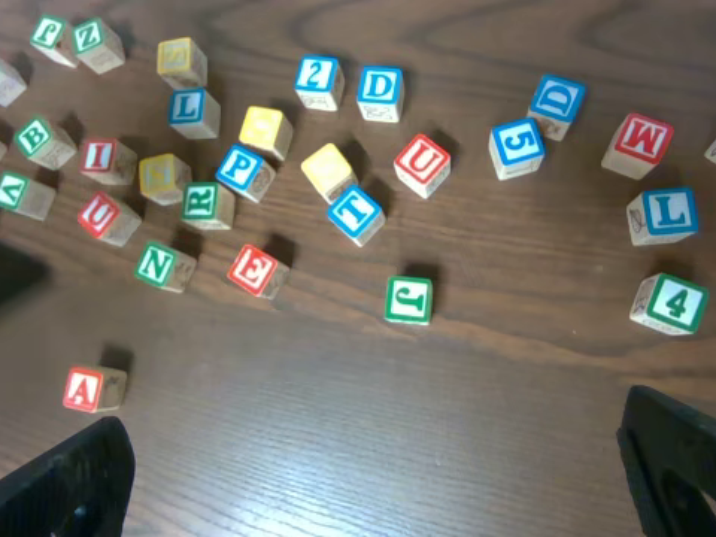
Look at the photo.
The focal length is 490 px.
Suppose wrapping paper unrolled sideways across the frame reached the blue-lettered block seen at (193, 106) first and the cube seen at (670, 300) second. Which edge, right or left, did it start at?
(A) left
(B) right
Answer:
A
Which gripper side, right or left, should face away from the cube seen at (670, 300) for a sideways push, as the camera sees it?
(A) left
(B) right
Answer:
A
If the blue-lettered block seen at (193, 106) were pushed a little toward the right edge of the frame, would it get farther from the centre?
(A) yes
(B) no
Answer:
B
